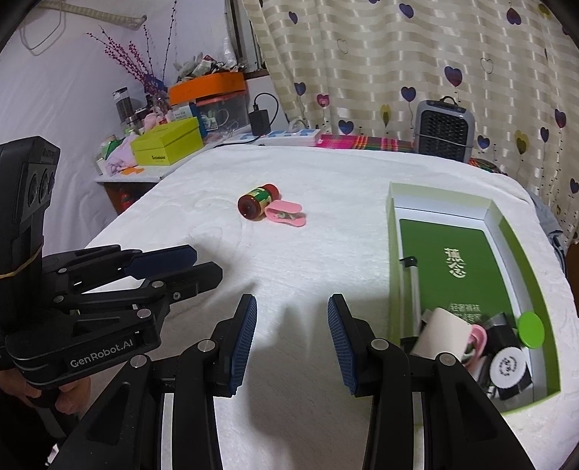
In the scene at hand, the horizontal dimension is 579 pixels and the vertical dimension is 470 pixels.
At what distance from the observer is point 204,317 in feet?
0.61

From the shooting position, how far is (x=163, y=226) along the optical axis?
306mm

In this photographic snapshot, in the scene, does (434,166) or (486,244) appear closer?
(486,244)

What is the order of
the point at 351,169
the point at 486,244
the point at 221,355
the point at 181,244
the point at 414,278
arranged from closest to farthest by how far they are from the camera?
the point at 221,355 → the point at 414,278 → the point at 486,244 → the point at 181,244 → the point at 351,169

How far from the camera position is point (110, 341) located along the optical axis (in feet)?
0.21

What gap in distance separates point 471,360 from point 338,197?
0.25 meters

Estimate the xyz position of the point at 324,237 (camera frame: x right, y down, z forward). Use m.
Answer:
(0.037, 0.003, 0.244)

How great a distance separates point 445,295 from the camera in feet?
0.53

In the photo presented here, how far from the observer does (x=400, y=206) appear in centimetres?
25.5

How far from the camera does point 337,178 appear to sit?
1.102 ft

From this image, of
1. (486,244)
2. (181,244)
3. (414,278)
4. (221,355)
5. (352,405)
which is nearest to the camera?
(221,355)

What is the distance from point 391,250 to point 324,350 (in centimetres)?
10.9

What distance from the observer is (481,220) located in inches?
8.78

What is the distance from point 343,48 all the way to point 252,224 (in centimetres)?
59.8

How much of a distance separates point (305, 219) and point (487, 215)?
0.24 m

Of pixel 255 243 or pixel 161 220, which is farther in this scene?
pixel 161 220

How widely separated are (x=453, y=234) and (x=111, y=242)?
1.604 feet

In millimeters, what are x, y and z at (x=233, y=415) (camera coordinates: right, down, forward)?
(-38, 121, 118)

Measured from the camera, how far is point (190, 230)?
28.8cm

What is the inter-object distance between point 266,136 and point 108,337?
0.56m

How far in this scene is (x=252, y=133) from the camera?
559mm

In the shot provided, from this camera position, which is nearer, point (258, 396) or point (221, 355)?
point (221, 355)

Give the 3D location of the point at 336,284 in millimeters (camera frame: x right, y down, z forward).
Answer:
(41, 43, 196)
